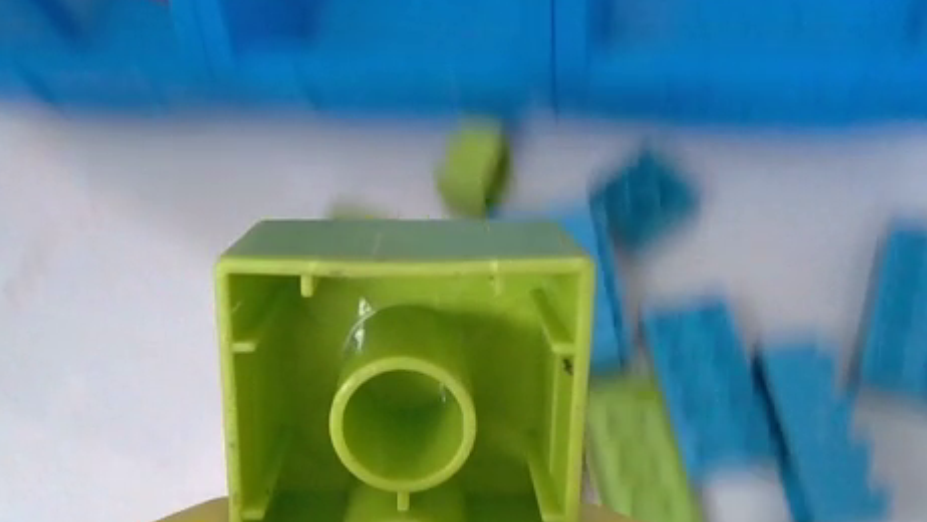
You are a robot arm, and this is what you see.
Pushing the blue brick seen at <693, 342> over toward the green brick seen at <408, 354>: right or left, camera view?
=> left
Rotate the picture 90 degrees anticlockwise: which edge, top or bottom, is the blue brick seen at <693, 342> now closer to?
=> top
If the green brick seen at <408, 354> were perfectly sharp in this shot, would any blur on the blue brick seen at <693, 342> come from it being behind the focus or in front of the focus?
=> behind the focus
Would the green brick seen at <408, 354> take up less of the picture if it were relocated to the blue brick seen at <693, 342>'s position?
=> yes
